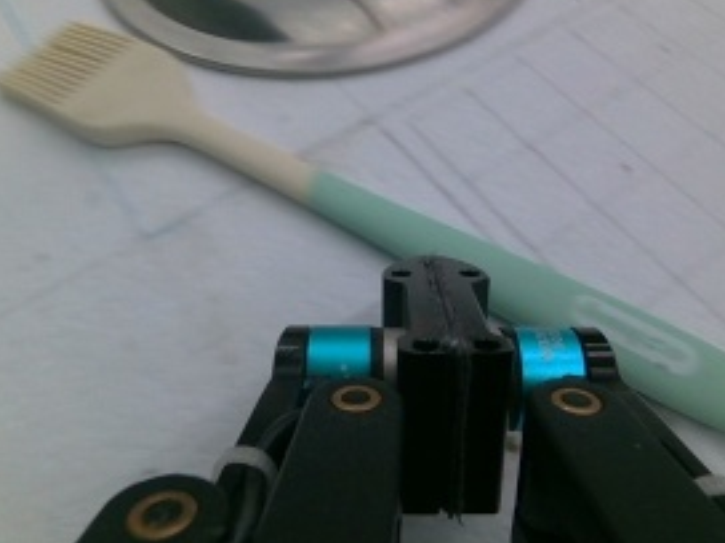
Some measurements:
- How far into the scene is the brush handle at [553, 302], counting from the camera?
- 10.0cm
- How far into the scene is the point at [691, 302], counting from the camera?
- 12.1cm
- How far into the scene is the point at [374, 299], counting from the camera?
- 12.5cm
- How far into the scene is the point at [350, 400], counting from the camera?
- 7.2cm
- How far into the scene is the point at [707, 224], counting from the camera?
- 13.1cm
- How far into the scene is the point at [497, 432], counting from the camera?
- 7.6cm
